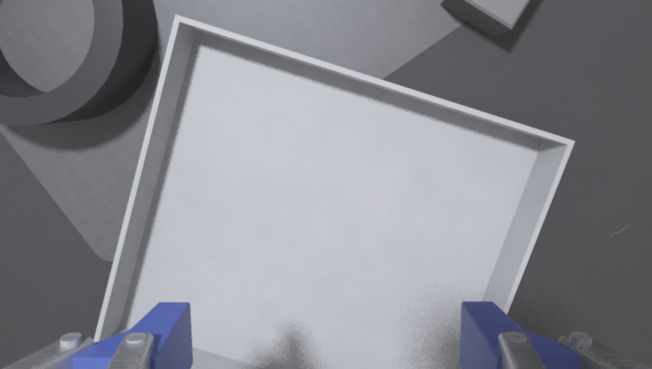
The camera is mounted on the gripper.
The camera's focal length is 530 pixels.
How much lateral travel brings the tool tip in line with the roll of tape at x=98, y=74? Something like 105 millimetres to the left.
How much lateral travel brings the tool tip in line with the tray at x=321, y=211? Something like 2 millimetres to the left.
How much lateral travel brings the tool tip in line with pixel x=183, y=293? Something like 83 millimetres to the left.
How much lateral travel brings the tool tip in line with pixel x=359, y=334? Something like 20 millimetres to the right.
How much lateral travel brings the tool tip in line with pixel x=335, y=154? Something like 5 millimetres to the right.
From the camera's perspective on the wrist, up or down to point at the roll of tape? Nudge it up.
